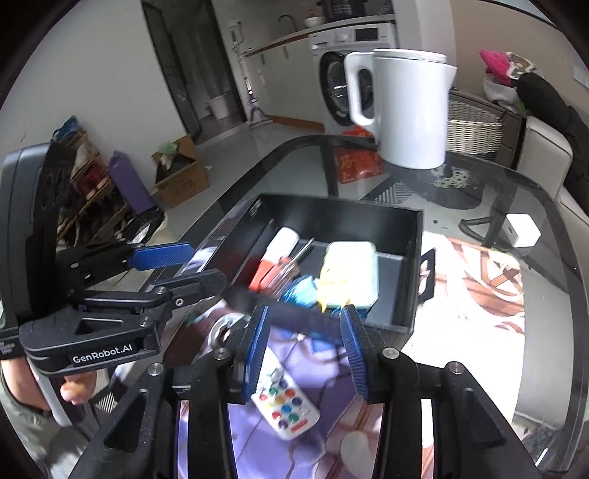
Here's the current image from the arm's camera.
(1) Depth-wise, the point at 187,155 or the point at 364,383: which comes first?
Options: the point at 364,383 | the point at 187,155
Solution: the point at 364,383
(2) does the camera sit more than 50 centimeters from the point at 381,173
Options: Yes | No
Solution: No
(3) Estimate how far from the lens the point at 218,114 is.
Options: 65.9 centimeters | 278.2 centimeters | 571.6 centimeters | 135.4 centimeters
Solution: 278.2 centimeters
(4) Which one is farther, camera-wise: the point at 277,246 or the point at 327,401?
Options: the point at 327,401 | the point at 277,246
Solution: the point at 277,246
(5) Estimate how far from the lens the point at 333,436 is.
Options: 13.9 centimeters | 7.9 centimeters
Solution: 13.9 centimeters
